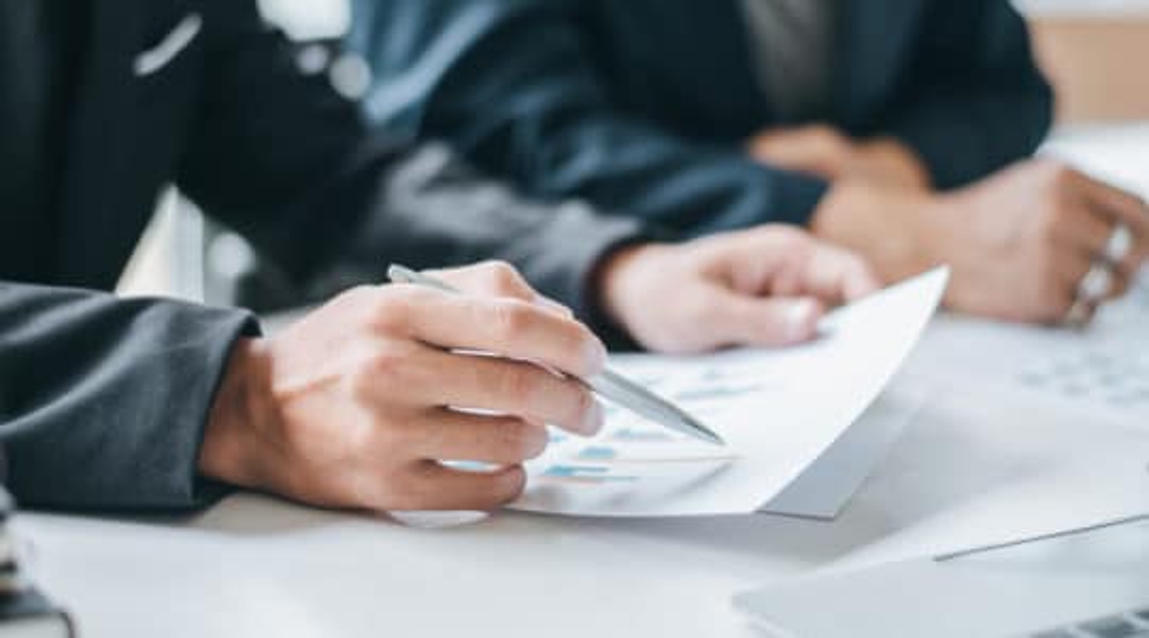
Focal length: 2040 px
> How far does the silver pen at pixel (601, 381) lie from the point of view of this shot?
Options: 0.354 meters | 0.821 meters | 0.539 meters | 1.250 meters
0.821 meters
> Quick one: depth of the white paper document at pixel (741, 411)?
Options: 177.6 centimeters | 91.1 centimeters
91.1 centimeters
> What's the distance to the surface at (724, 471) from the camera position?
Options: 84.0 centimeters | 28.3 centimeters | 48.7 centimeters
84.0 centimeters
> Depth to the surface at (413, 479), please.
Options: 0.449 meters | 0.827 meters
0.827 meters
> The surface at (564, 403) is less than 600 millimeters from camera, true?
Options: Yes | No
No
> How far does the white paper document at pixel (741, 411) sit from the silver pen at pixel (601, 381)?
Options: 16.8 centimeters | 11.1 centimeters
11.1 centimeters
